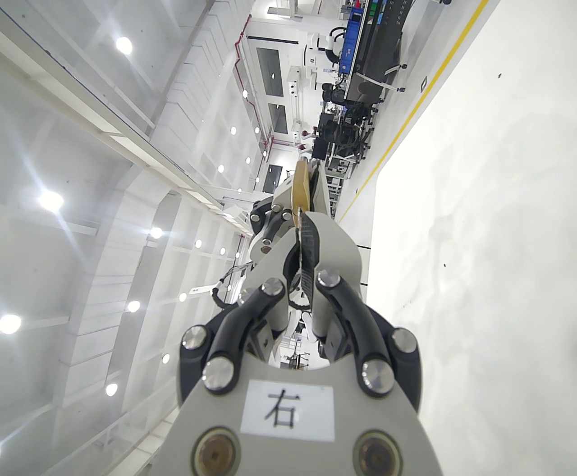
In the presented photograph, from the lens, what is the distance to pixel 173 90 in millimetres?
4077

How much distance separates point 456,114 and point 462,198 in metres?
0.150

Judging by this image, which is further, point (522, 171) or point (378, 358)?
point (522, 171)

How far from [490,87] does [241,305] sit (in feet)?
1.307

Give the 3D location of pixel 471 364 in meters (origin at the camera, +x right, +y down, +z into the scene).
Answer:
(0.202, 0.156, 0.228)

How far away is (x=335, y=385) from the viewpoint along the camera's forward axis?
6.5 centimetres

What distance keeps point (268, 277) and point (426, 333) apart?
338 millimetres

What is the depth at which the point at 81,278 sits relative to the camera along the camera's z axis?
11.492ft

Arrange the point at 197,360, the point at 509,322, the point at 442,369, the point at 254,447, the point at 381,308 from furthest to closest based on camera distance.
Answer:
the point at 381,308 → the point at 442,369 → the point at 509,322 → the point at 197,360 → the point at 254,447

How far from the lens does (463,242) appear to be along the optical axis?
0.282m

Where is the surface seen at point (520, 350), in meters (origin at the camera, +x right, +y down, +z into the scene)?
(0.209, 0.113, 0.180)

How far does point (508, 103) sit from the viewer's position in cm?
23.4

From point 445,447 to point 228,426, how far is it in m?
0.339

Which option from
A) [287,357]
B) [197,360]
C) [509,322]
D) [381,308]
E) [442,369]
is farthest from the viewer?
[287,357]

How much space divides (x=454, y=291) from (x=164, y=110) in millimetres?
5172

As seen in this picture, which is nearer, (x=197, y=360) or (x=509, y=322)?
(x=197, y=360)

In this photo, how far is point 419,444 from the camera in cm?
5.2

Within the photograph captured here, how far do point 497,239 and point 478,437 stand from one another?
8.19 inches

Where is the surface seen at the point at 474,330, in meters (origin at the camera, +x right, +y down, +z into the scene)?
(0.210, 0.120, 0.237)

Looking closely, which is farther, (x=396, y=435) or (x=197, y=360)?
(x=197, y=360)

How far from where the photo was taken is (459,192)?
1.000ft

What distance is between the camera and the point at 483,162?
26.3 centimetres

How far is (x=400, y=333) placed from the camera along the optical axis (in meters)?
0.081
